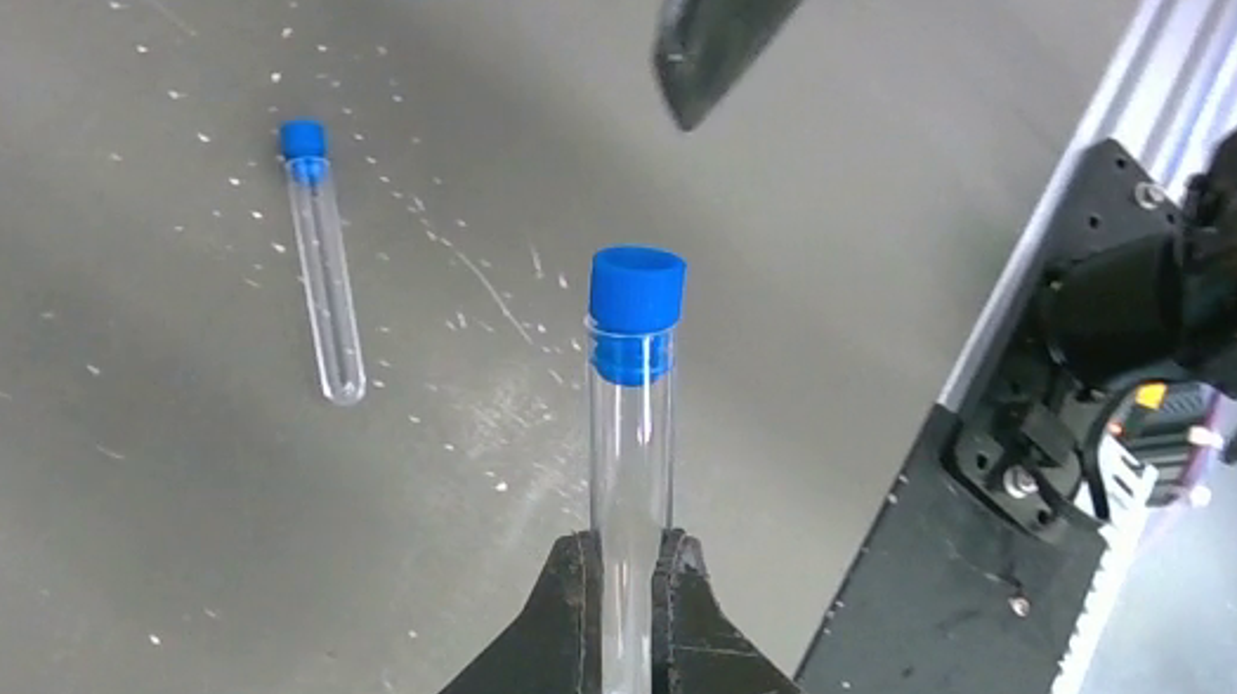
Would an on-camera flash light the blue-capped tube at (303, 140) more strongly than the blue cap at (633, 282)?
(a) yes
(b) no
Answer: b
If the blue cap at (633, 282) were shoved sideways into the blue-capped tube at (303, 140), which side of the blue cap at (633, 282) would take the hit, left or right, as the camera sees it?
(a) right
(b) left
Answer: b
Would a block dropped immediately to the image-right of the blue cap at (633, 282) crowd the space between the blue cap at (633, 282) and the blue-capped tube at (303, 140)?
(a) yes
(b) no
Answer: b
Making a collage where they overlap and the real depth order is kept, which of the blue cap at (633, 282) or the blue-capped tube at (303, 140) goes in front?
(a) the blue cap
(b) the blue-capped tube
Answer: a
